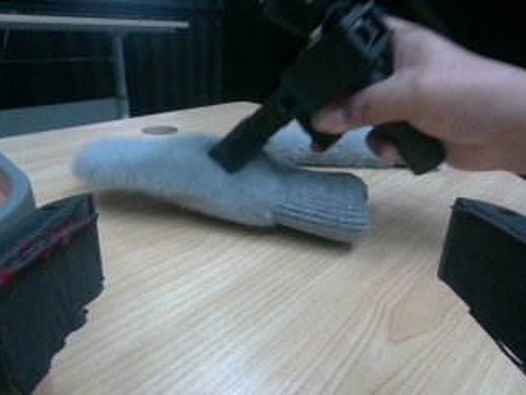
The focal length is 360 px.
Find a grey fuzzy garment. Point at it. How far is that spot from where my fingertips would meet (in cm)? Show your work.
Where the fingertips would meet: pixel (267, 221), depth ≈ 11.4 cm
Grey fuzzy garment: pixel (273, 193), depth ≈ 24.9 cm
Ahead = object depth − fingertip depth = 24.9 − 11.4 = 13.5 cm
Right of the fingertips ≈ 1.6 cm
Down from the fingertips ≈ -1.1 cm
Distance = √(ahead² + right² + down²) = √(13.5² + 1.6² + (-1.1)²) = 13.6 cm
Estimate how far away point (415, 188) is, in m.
0.345
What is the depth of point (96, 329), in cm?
17.1
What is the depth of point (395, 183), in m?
0.355
